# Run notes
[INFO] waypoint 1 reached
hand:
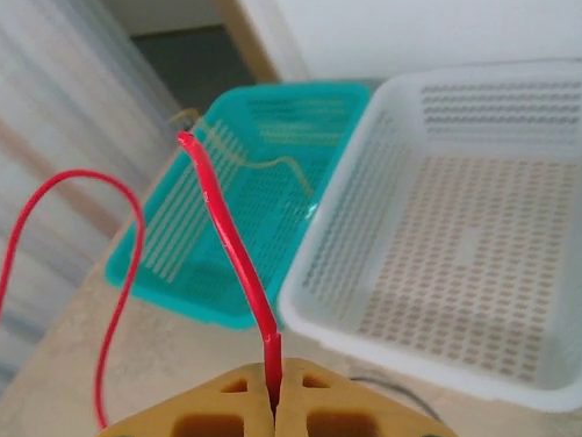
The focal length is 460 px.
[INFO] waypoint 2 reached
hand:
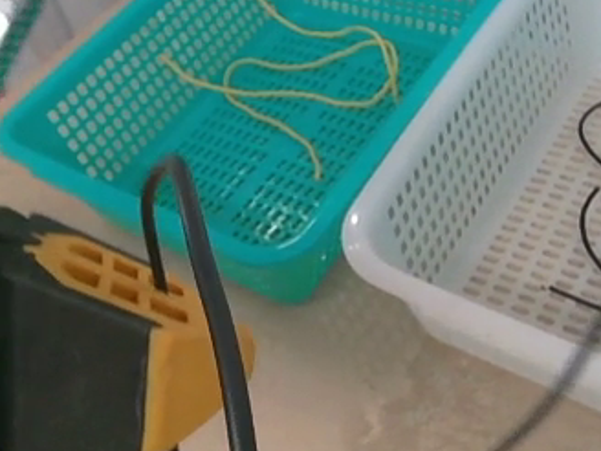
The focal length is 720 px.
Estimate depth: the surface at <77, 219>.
572mm
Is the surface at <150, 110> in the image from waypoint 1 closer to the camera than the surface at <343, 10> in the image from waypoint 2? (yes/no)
no
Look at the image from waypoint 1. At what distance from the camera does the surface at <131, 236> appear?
608mm
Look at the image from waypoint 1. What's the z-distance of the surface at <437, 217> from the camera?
546mm
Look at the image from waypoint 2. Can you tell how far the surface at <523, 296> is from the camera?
457mm
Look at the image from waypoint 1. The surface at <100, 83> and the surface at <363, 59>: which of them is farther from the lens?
the surface at <100, 83>
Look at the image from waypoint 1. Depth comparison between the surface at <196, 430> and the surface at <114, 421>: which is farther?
the surface at <114, 421>
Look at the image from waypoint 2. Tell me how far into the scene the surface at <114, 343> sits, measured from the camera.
162mm
